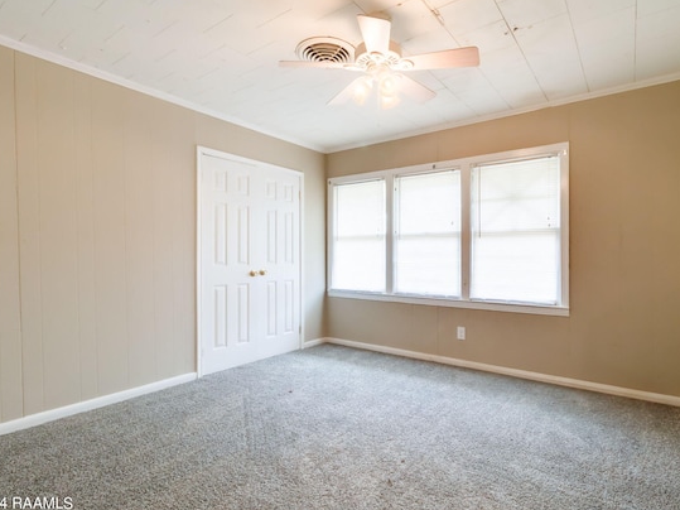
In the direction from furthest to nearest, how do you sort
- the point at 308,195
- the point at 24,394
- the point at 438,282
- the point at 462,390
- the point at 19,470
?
1. the point at 308,195
2. the point at 438,282
3. the point at 462,390
4. the point at 24,394
5. the point at 19,470

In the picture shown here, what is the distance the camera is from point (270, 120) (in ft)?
13.0

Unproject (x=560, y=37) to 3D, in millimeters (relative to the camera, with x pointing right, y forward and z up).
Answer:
(1395, 2306, 1372)

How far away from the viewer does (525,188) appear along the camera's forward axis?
344cm

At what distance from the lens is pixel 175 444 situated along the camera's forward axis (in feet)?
7.79

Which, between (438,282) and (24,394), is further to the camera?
(438,282)

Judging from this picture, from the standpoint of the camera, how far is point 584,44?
2.38 m

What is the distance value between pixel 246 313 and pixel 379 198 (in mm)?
1986

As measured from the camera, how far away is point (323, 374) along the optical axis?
3.68 m

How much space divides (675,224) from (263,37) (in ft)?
10.7

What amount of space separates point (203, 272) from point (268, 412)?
1.52 m

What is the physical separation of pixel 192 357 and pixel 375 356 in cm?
190

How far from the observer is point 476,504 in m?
1.72

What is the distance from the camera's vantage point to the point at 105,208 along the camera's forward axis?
304cm

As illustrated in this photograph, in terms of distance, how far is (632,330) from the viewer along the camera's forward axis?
115 inches

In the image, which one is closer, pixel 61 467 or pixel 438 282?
pixel 61 467

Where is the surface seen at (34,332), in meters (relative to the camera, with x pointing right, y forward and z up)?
(-2.06, 2.70, -0.53)

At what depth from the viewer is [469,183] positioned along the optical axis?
374 cm

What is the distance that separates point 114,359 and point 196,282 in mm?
890

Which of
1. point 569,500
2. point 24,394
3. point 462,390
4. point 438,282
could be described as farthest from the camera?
point 438,282

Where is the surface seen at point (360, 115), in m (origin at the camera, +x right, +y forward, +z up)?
(0.21, 3.73, 1.37)

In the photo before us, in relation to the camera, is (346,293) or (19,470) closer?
(19,470)

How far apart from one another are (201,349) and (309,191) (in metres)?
2.22
